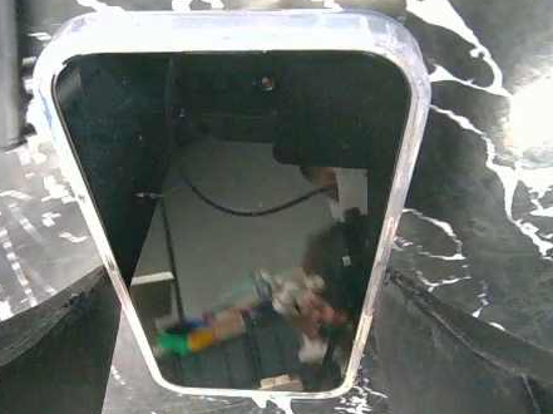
If I'm looking through this camera, how far away is point (284, 197)?

~0.124m

Would point (534, 72) be more than 0.3m from the camera in this shot? Answer yes or no.

no

Pick the nearer of point (260, 67) and point (522, 211).

point (260, 67)

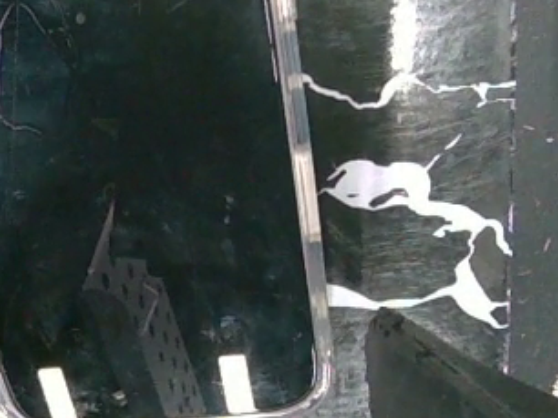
If I'm looking through this camera, how far away is point (502, 165)?

~0.151m

Would point (165, 6) be more than 0.08m from the camera in this shot? Answer yes or no.

yes

Pick the nearer of point (252, 126) and point (544, 134).

point (252, 126)

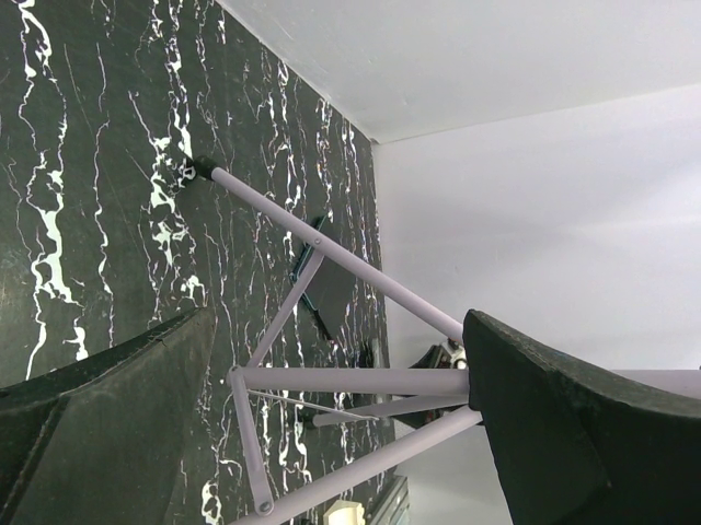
If I'm looking through this camera, how far away is point (150, 162)?

~0.363m

Would point (291, 112) be more than 0.26m from the camera in this shot? Answer yes or no.

yes

Pick the nearer of point (271, 185) and point (234, 219).

point (234, 219)

